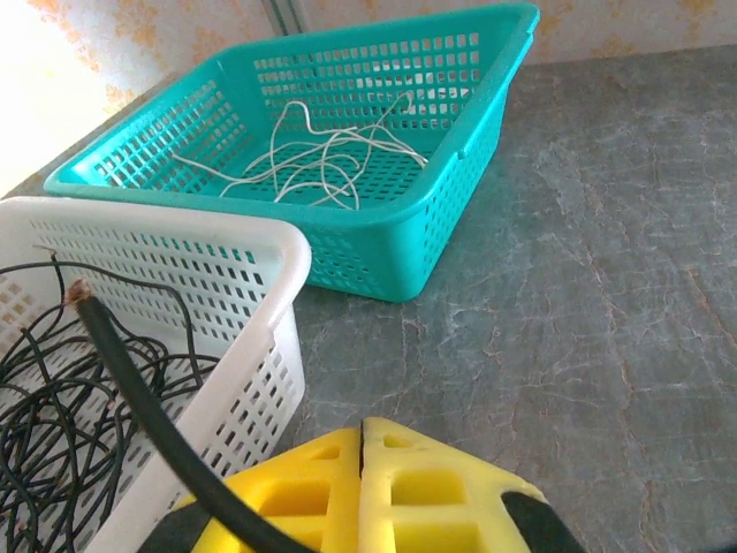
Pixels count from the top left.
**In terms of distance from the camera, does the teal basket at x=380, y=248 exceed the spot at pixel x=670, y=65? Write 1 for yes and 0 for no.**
0

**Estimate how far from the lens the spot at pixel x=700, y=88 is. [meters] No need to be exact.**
Estimated at 0.38 meters.

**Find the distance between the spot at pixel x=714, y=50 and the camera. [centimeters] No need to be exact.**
Roughly 41 centimeters from the viewpoint.

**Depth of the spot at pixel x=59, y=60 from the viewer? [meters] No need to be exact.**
0.42 meters or so.

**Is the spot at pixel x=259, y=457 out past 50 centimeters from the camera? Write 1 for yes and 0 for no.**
0

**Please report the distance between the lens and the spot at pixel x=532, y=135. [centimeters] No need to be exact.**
Looks like 40 centimeters.

